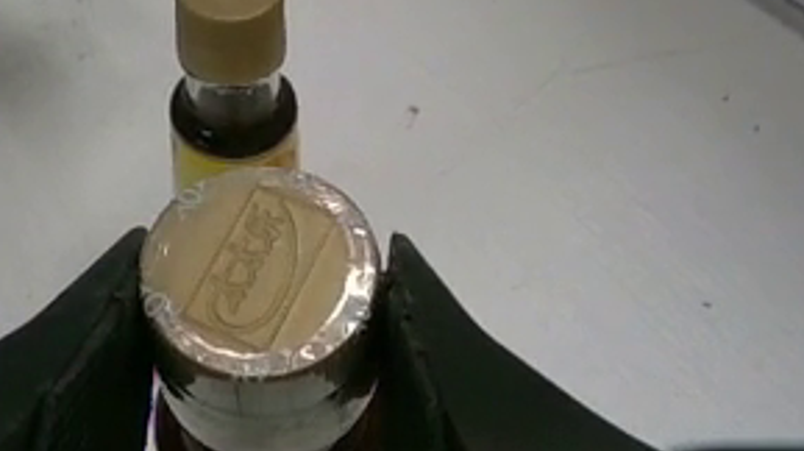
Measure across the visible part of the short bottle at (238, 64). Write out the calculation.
Real span ≈ 2.6 cm
Opposite edges: (182, 67), (282, 62)
Span in pixels = √((282 - 182)² + (67 - 62)²) = 100 px
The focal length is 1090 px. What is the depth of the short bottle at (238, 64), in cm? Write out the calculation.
Distance = focal length × real span / span in pixels = 1090 × 2.6 / 100 = 28.3 cm
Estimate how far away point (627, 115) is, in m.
0.454
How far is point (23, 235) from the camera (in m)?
0.406
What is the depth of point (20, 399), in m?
0.089
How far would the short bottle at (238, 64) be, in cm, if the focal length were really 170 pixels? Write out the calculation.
Distance = focal length × real span / span in pixels = 170 × 2.6 / 100 = 4.4 cm
